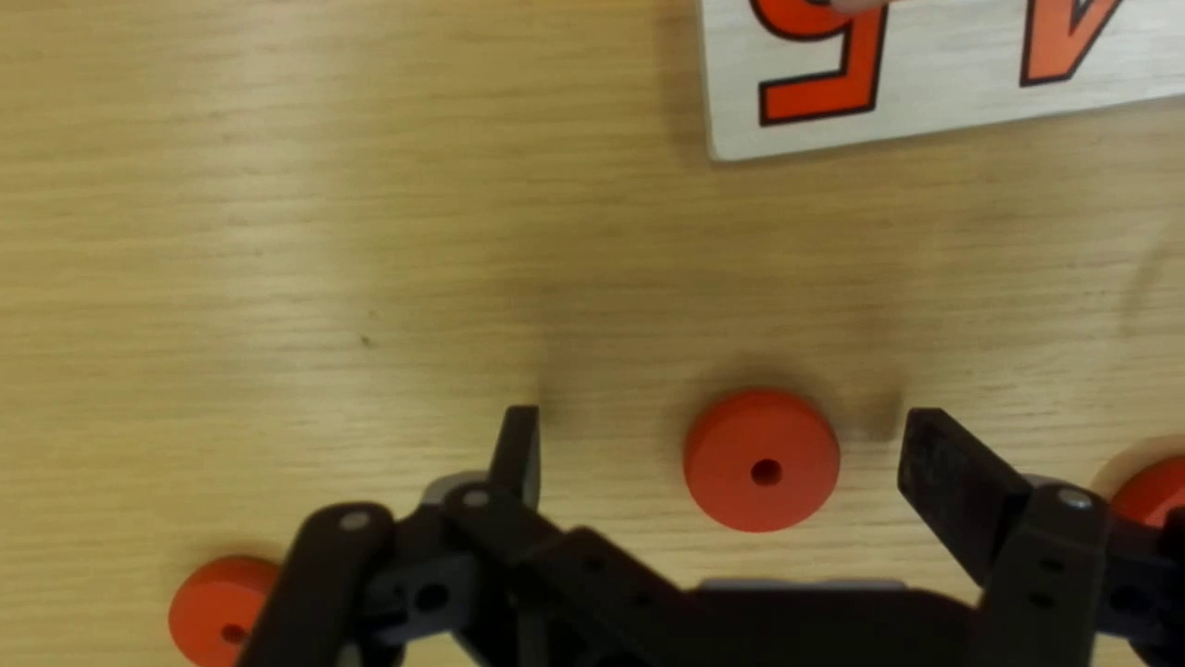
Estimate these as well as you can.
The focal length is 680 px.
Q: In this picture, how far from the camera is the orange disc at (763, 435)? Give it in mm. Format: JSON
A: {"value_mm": 158}
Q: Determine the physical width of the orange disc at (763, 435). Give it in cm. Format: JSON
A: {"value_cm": 4}
